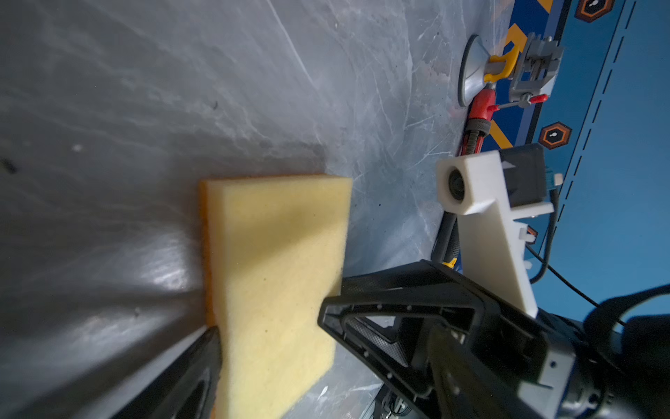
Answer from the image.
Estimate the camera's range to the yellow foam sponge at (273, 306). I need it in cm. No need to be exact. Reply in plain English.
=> Estimated at 10 centimeters.
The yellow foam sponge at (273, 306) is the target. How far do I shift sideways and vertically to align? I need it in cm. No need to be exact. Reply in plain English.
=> You'd go 2 centimeters to the left and 1 centimeter up.
